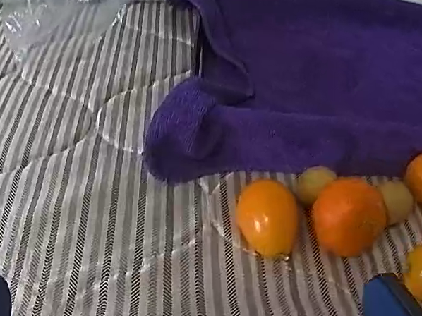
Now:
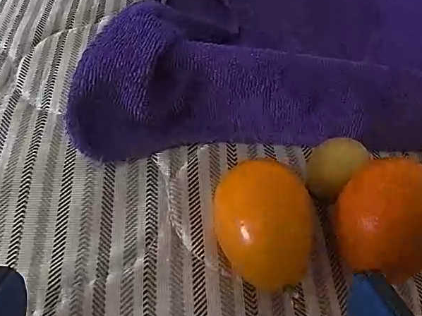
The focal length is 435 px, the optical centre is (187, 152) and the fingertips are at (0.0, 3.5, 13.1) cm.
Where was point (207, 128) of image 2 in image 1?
[234, 162]
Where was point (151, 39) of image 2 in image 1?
[198, 105]
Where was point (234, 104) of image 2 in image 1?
[252, 146]
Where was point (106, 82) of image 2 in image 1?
[170, 133]
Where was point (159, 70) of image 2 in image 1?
[203, 125]
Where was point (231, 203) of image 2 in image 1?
[247, 207]
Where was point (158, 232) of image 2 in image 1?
[202, 225]
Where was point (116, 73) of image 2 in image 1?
[176, 127]
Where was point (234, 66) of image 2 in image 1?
[251, 122]
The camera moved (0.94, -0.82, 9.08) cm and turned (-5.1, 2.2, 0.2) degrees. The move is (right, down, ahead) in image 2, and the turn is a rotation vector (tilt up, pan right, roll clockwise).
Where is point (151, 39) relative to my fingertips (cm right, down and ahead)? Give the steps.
In image 1: (198, 105)
Lens distortion: small
Without the rotation = (198, 105) rotated by (5.1, -2.2, -0.2) degrees = (181, 65)
Shift in x = 181 - 151 = 30 px
Pixels from centre = 181 - 187 = -6 px
Depth = (focal length · move right - pixels from centre · move ahead) / shift = (435 · 0.94 - (-6) · 9.08) / 30 = (408.9 - (-54.48)) / 30 = 463.38 / 30 = 15.4 cm
Right of the camera ≈ -1.3 cm
Down from the camera ≈ -4.2 cm
Offset = (right, down, depth) - fingertips = (-1.3, -4.2, 15.4) - (0.0, 3.5, 13.1) = (-1.3, -7.7, 2.3) cm
If I closed now, would that point be between the fingertips? no
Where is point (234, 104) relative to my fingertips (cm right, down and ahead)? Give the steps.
In image 1: (252, 146)
Lens distortion: small
Without the rotation = (252, 146) rotated by (5.1, -2.2, -0.2) degrees = (235, 107)
Shift in y = 107 - 104 = 3 px, too small to triangulate
Estimated depth ≈ 16.2 cm
Right of the camera = (x - centre x) · depth / focal length = (234 - 187) · 16.2 / 435 = 1.8 cm
Down from the camera = (y - centre y) · depth / focal length = (104 - 152) · 16.2 / 435 = -1.8 cm
Offset = (right, down, depth) - fingertips = (1.8, -1.8, 16.2) - (0.0, 3.5, 13.1) = (1.8, -5.3, 3.1) cm
If I closed now, would that point be between the fingertips? no
